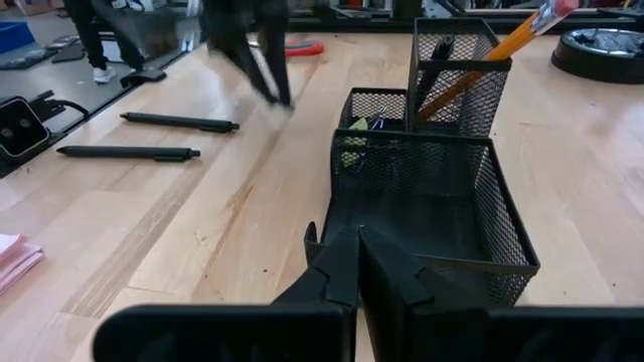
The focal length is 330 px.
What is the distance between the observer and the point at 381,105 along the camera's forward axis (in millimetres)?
304

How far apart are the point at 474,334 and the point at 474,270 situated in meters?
0.126

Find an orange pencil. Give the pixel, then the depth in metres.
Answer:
(515, 40), 0.168 metres

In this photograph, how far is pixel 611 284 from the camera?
184mm

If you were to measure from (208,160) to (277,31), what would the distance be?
128 millimetres

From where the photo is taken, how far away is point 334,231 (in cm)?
22.1

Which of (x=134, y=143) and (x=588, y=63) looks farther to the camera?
(x=588, y=63)

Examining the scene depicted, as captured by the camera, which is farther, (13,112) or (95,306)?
(13,112)

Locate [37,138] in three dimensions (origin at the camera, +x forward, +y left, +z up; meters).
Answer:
(0.307, 0.271, 0.042)

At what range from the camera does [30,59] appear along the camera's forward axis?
274.1cm

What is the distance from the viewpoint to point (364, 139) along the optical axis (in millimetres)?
222

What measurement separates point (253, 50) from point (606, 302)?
0.999ft

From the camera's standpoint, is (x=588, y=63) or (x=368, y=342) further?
(x=588, y=63)

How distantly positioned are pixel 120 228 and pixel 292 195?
0.126 metres

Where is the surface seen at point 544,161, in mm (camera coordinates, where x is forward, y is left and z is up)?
(273, -187, 18)

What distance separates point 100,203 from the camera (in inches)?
10.03

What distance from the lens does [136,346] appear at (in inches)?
1.39

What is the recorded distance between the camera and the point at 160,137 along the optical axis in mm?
328
